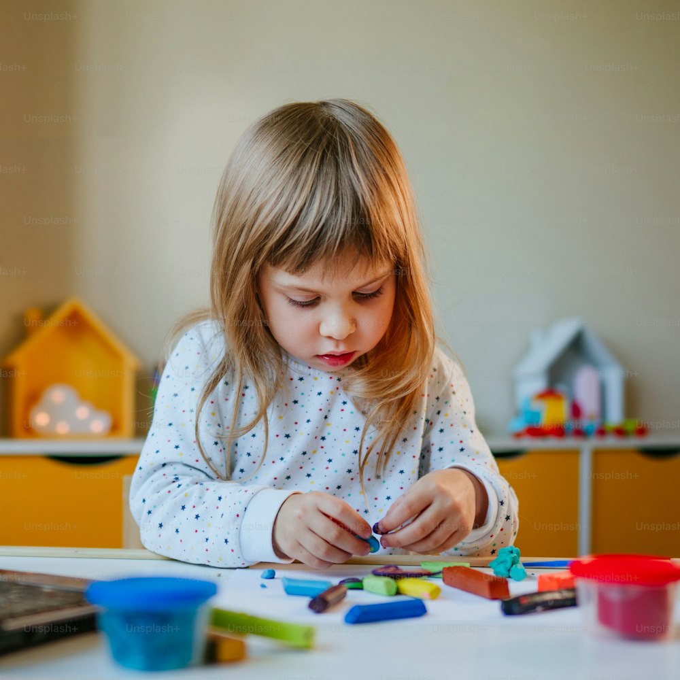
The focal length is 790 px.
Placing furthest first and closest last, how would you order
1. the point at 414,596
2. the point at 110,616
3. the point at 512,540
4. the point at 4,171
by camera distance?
the point at 4,171
the point at 512,540
the point at 414,596
the point at 110,616

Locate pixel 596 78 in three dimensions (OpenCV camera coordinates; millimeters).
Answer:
(854, -870, 2643)

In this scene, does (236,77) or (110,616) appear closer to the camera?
(110,616)

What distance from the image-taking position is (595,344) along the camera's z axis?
250cm

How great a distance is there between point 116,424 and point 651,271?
5.90 feet

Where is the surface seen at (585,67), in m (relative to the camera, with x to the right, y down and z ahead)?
(0.81, -0.90, 2.63)

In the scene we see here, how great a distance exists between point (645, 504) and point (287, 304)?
5.79ft

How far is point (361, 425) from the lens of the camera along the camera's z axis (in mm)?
1032

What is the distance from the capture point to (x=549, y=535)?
87.2 inches

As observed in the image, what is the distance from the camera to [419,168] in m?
2.59

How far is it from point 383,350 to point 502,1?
2005 millimetres

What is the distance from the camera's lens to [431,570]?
711mm

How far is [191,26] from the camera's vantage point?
2537 mm

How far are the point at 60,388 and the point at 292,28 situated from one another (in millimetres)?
1349

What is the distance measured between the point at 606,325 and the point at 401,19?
1208mm

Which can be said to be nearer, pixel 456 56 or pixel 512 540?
pixel 512 540

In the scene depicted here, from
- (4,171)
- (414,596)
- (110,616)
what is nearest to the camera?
(110,616)

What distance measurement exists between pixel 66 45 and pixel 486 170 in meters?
1.38

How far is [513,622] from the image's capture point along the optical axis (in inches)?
21.9

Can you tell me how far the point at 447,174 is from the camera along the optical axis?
2592 millimetres

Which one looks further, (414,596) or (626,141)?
(626,141)

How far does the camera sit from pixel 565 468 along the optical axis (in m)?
2.23

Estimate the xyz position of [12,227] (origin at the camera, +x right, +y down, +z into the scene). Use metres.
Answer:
(-0.97, -0.33, 2.35)
